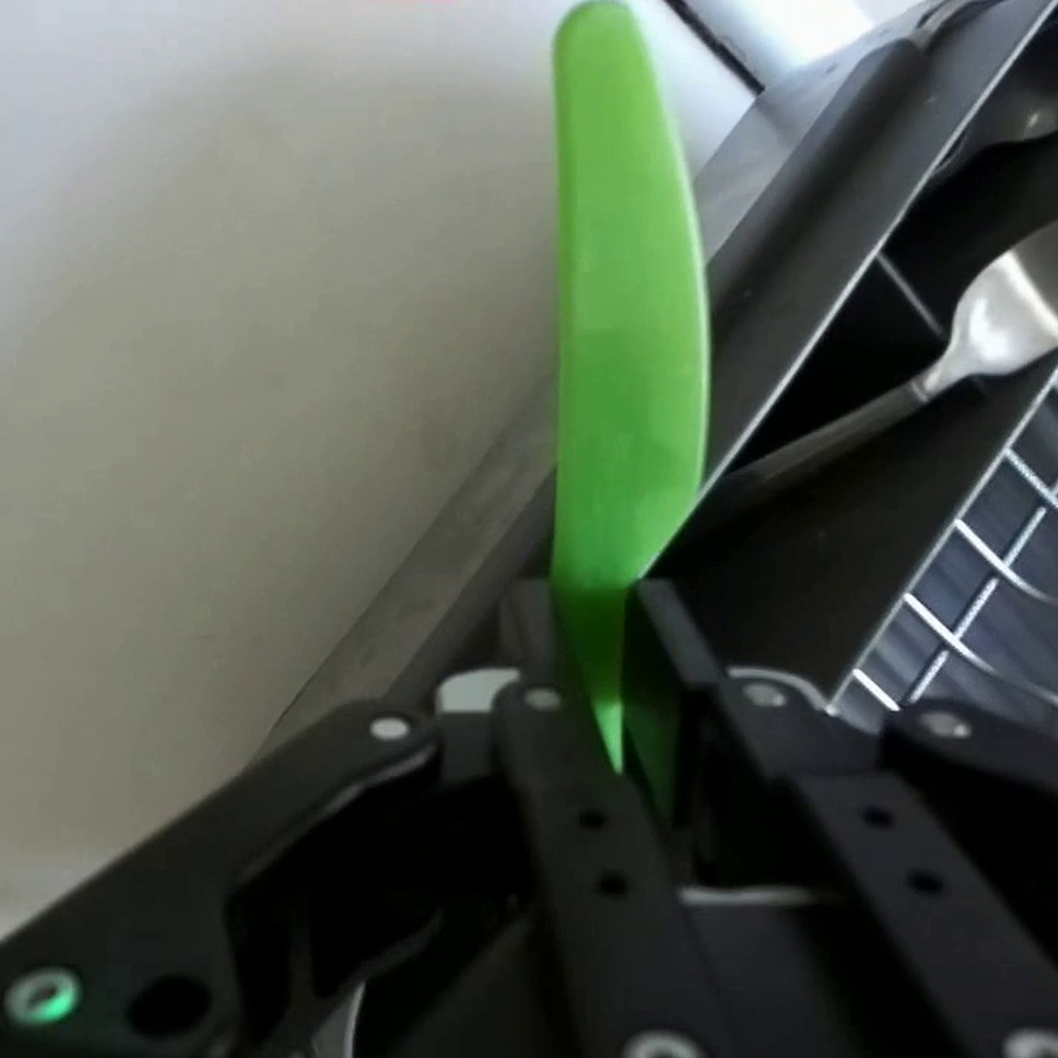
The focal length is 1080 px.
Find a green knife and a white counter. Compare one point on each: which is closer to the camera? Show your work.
Green knife: pixel (628, 294), depth ≈ 15.3 cm
White counter: pixel (112, 366), depth ≈ 31.7 cm
Depths: 15.3 < 31.7
Closer: green knife
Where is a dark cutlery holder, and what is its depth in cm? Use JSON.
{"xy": [817, 550], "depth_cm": 24.1}
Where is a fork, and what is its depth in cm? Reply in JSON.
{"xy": [1016, 318], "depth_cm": 22.3}
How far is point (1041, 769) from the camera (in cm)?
11.2
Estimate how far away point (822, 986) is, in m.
0.087
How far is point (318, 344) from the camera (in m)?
0.334
